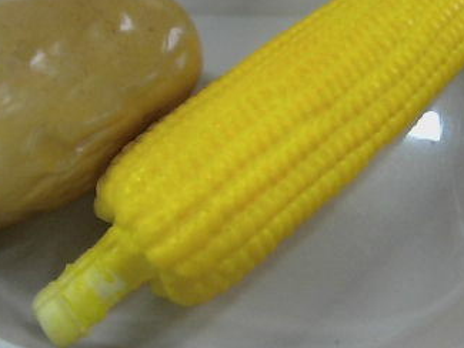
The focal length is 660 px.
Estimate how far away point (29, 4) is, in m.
0.199
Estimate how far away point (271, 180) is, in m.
0.182
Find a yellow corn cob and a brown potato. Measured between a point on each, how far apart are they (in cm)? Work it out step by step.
Yellow corn cob: at (206, 191), depth ≈ 17.7 cm
Brown potato: at (60, 70), depth ≈ 18.9 cm
Difference across the image ≈ 5.3 cm
Depth difference = 18.9 - 17.7 = 1.2 cm
Straight-line distance = sqrt(difference across the image^2 + depth difference^2) = sqrt(5.3^2 + 1.2^2) = 5.4 cm
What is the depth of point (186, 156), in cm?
18.2
